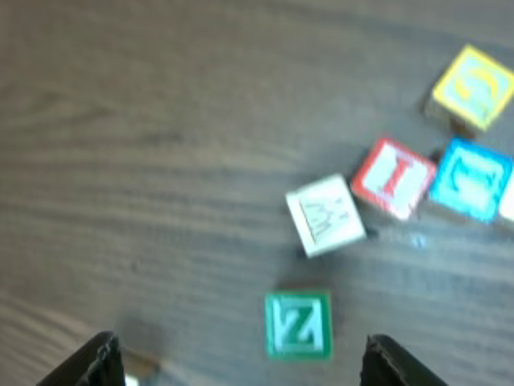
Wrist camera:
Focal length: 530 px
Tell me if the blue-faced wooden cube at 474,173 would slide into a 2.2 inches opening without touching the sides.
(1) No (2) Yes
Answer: (2)
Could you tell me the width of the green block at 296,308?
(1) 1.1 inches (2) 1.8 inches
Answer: (1)
